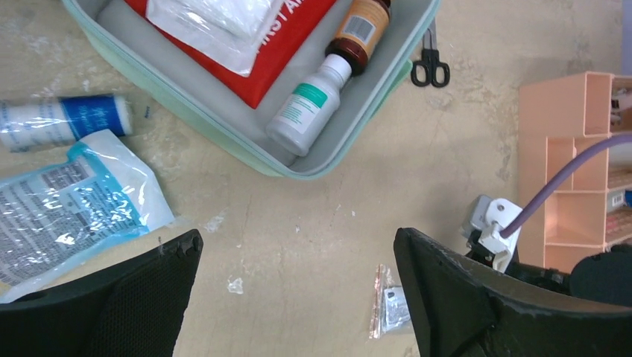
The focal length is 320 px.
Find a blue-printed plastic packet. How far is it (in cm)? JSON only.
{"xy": [86, 204], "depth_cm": 24.9}
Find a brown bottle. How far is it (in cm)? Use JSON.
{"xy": [361, 31], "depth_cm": 30.6}
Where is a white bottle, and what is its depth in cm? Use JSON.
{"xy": [295, 128], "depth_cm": 28.3}
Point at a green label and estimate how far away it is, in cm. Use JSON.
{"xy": [305, 89], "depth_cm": 29.1}
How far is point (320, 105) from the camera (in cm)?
29.0
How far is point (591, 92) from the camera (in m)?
0.435
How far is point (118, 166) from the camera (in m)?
0.258
